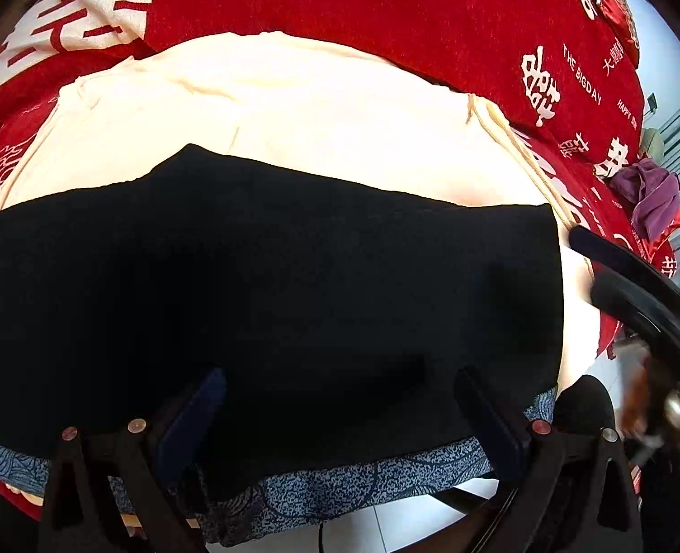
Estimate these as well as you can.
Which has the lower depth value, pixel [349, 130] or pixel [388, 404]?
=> pixel [388, 404]
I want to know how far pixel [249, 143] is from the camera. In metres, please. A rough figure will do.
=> about 0.21 metres
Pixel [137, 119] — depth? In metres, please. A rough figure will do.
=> about 0.19 metres
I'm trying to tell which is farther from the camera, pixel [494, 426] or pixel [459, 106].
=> pixel [459, 106]
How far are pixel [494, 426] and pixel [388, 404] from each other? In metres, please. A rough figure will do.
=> about 0.06 metres
